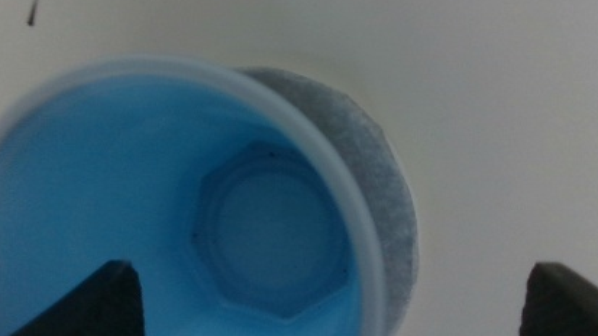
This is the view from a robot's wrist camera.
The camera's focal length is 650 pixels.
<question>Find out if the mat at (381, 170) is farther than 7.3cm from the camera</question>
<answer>Yes</answer>
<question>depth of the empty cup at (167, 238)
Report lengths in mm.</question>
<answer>About 172mm</answer>
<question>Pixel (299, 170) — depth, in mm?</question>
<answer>About 166mm</answer>
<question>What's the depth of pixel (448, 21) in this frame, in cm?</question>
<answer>About 15.4cm</answer>
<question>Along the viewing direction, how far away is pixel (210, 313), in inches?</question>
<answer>About 6.8in</answer>
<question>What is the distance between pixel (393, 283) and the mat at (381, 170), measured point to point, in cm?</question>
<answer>About 2.8cm</answer>
